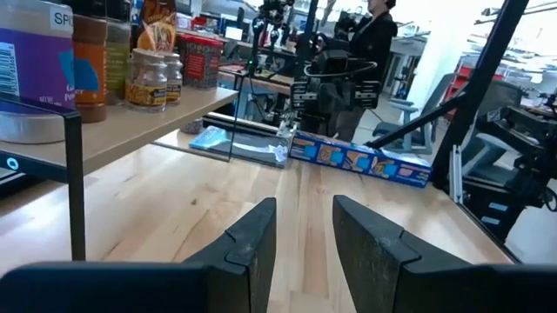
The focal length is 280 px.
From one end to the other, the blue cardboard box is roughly 34.5 centimetres.
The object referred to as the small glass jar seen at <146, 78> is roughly 6.1 centimetres long.
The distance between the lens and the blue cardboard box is 68.5 centimetres.
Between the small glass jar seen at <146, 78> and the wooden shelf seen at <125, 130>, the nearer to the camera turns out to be the wooden shelf.
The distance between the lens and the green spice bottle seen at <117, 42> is 27.8 centimetres.
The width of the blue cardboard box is 6.8 centimetres.
